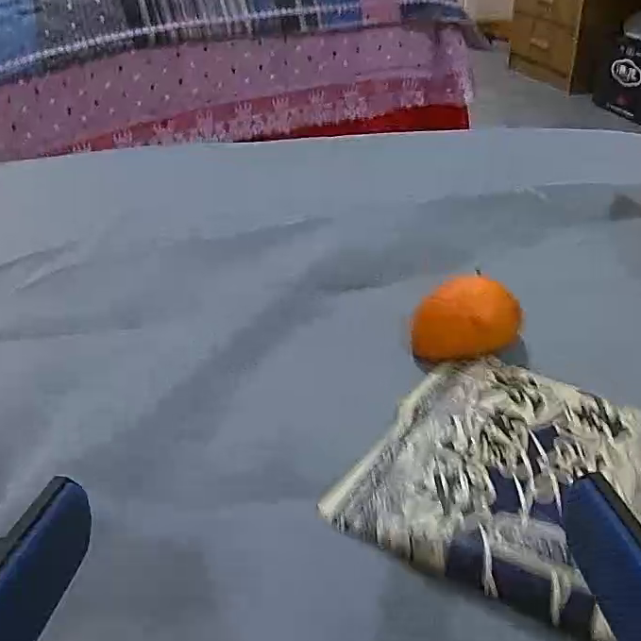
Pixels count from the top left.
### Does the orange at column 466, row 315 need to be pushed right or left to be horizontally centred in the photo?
left

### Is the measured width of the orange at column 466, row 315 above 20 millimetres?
yes

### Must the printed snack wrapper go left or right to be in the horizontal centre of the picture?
left

